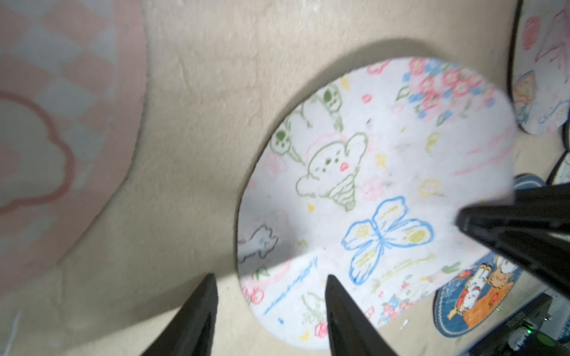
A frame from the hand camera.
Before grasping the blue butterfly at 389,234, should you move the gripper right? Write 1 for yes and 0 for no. 1
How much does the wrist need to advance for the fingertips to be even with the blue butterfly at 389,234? Around 1.2 in
